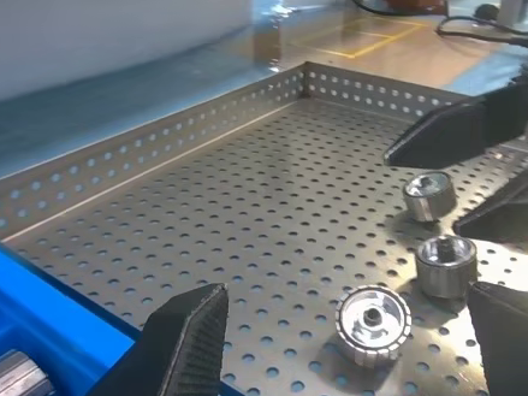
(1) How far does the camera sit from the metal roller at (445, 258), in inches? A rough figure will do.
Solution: 11
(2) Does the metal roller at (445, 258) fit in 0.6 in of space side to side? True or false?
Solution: false
